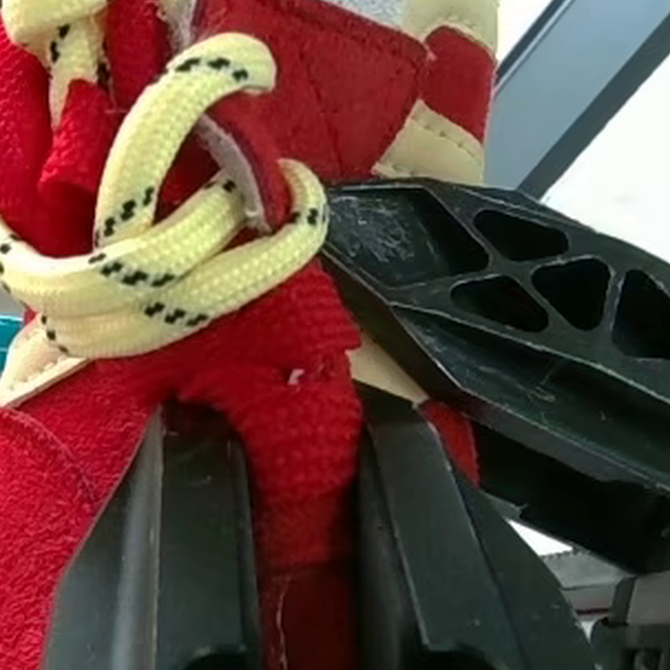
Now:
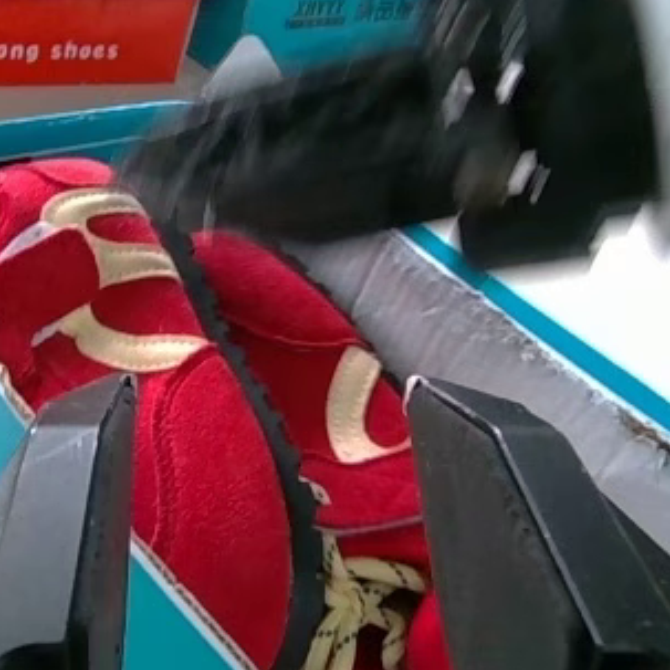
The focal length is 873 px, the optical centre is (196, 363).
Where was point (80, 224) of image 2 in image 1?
moved
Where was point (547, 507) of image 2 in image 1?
on the gripper
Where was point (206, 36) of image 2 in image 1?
hidden
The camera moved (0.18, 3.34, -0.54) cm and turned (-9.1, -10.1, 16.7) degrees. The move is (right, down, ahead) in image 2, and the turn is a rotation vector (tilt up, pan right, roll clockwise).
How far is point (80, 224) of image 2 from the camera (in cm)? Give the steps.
Same point in image 1: it moved, so can't triangulate
Estimated depth ~ 20.3 cm
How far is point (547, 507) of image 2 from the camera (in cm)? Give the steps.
Same point in image 1: it moves with the camera, so can't triangulate
Estimated depth ~ 7.1 cm
